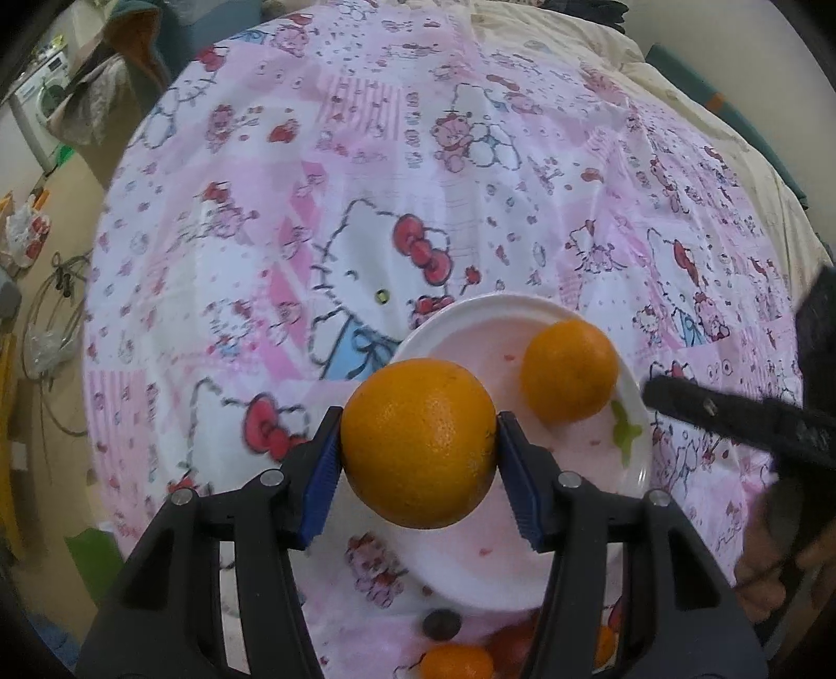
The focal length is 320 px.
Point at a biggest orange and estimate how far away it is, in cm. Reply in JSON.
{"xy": [419, 425], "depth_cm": 9.0}
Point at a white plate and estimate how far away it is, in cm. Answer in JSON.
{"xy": [477, 562], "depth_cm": 14.8}
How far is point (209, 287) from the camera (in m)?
0.159
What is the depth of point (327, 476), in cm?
8.7
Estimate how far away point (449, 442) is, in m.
0.090
